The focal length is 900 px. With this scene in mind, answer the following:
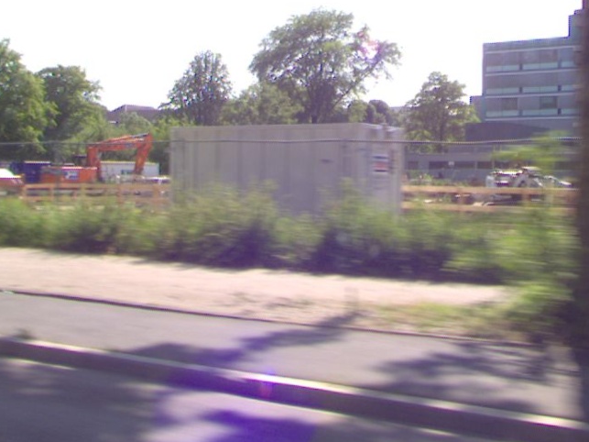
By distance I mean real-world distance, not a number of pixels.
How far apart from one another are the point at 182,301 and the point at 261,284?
1.55 metres

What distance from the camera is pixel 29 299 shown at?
1027 centimetres

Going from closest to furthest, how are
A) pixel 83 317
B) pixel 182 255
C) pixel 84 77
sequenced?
pixel 83 317 < pixel 182 255 < pixel 84 77

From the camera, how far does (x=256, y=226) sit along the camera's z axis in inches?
548

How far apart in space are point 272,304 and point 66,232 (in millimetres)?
7348

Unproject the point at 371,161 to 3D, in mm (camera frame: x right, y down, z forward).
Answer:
(1928, -1423, 22280)

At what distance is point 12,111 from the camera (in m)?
65.7

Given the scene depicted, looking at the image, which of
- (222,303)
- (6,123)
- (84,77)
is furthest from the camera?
(84,77)

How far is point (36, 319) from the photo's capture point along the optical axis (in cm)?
898

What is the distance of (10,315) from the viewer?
928 cm

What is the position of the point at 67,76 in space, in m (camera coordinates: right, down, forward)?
(-18.38, -11.24, 72.65)

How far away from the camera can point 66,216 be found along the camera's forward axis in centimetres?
1581

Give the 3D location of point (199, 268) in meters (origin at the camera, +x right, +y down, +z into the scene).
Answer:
(-1.38, 0.65, 13.22)

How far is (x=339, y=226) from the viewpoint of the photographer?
13.2 m

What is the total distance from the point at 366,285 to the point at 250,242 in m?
3.01

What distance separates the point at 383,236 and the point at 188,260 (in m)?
3.13

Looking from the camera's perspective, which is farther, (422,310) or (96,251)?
(96,251)

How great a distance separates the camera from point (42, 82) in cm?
7216

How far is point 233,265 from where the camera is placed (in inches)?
537

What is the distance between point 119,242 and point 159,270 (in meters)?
2.75

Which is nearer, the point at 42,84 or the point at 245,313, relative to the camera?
the point at 245,313

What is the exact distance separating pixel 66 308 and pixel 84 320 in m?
0.76

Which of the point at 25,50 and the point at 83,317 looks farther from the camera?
the point at 25,50
